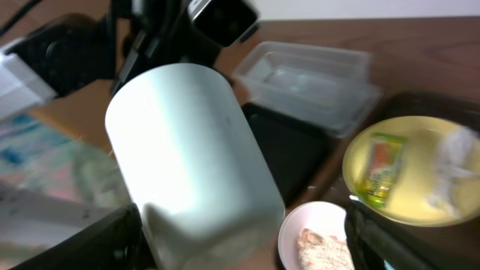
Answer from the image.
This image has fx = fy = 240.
The axial distance from the jaws to the crinkly green-and-orange wrapper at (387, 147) is 29.2 centimeters.
The TCP must translate sideways to align with the crinkly green-and-orange wrapper, by 25.1 centimeters to the right.
